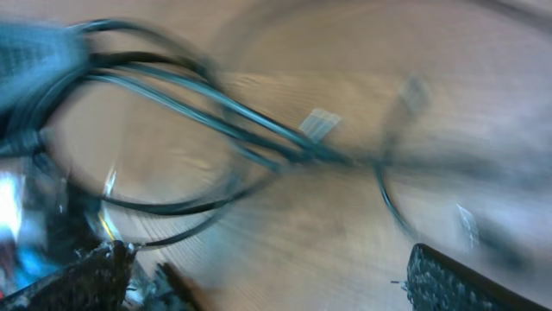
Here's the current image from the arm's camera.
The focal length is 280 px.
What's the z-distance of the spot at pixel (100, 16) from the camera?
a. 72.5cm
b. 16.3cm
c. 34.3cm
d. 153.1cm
a
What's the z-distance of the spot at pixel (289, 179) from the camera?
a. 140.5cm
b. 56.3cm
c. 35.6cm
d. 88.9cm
c
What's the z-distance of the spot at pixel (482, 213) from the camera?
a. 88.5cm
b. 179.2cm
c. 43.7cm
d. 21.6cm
d
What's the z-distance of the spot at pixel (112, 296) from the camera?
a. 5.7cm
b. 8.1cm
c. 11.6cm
b
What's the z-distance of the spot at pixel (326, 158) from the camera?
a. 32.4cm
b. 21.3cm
a
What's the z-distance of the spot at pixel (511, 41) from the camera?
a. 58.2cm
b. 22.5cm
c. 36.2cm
b
